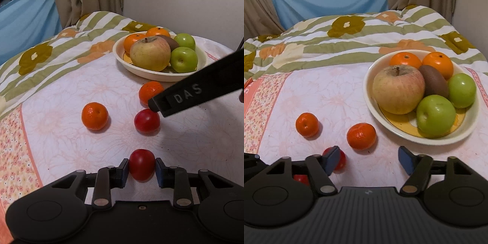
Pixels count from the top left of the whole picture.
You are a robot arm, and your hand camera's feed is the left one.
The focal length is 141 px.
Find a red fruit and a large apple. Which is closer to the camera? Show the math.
Red fruit: at (141, 164), depth ≈ 13.7 cm
Large apple: at (150, 53), depth ≈ 19.6 cm
Compare the depths: 13.7 < 19.6
Answer: red fruit
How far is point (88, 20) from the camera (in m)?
0.771
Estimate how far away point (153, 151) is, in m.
0.178
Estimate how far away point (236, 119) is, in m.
0.210
